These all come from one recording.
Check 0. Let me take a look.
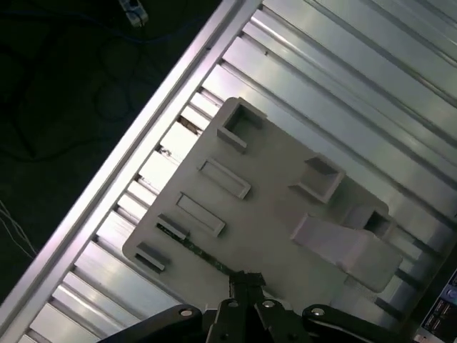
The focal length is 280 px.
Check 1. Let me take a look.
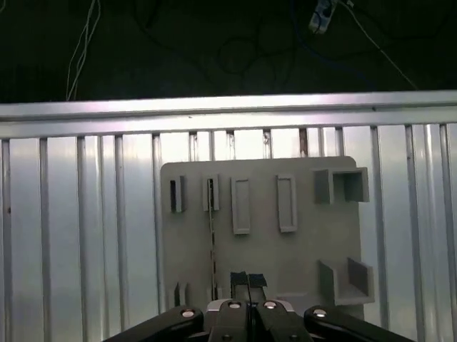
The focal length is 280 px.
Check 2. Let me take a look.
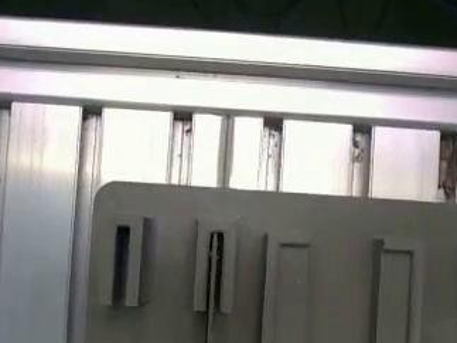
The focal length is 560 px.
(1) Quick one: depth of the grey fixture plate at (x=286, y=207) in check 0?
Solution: 0.304 m
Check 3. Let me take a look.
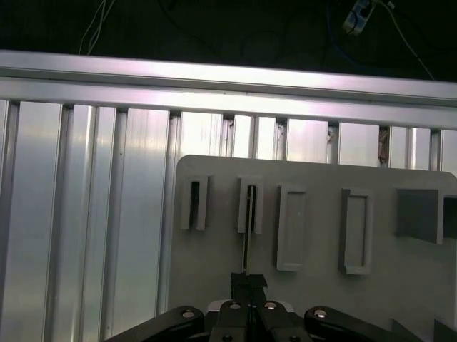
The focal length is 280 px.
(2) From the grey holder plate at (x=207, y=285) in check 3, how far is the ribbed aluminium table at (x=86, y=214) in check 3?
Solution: 0.102 m
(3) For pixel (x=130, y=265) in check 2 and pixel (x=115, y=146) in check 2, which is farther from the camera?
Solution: pixel (x=115, y=146) in check 2
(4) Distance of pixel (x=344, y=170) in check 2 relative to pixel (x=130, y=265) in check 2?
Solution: 0.103 m
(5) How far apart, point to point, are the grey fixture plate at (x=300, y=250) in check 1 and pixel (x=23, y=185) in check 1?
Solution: 0.299 m
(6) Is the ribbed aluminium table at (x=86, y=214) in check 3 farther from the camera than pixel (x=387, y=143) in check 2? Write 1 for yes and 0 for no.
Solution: 0
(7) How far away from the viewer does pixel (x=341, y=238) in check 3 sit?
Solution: 0.199 m
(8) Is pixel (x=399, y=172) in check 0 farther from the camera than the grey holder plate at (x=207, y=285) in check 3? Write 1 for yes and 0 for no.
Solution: 1
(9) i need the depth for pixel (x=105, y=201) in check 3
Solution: 0.207 m
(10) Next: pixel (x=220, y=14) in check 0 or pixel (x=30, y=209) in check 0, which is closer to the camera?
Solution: pixel (x=220, y=14) in check 0
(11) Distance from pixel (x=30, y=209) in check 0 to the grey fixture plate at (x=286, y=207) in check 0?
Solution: 1.177 m
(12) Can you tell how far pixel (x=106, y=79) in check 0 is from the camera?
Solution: 1.133 m
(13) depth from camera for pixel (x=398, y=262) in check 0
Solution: 0.167 m
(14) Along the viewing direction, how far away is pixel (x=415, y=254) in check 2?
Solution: 0.228 m
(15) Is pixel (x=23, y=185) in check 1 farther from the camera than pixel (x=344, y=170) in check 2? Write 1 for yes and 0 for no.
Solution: 1
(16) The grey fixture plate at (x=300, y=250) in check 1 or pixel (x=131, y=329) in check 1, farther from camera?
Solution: the grey fixture plate at (x=300, y=250) in check 1
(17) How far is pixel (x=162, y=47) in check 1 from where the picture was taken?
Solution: 1.131 m
